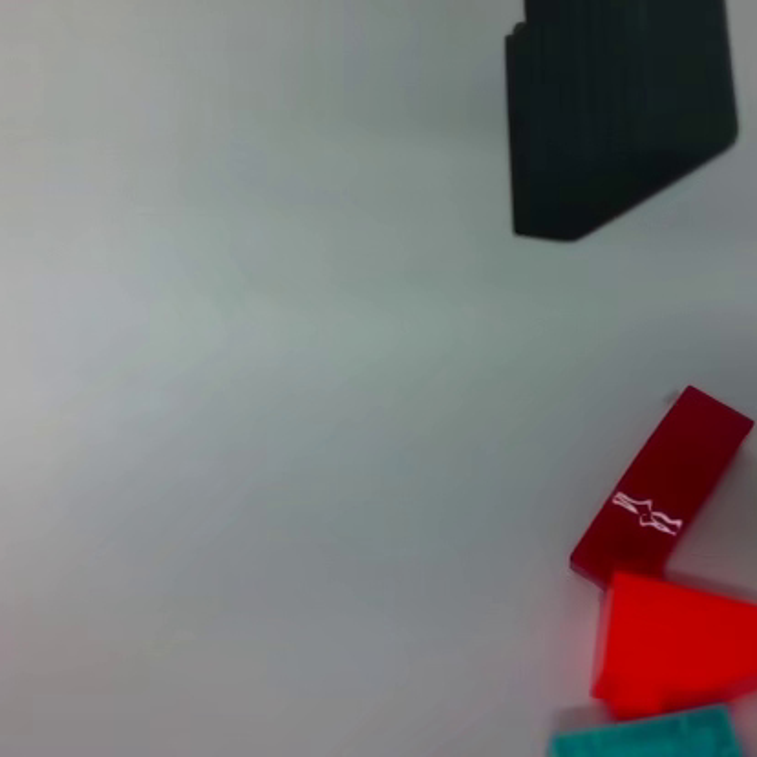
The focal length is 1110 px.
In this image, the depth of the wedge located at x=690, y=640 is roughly 19.7 cm.
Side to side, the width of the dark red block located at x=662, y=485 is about 1.6 cm.
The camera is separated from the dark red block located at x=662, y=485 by 21.9 cm.
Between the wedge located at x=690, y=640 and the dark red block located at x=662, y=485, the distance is 3.3 cm.
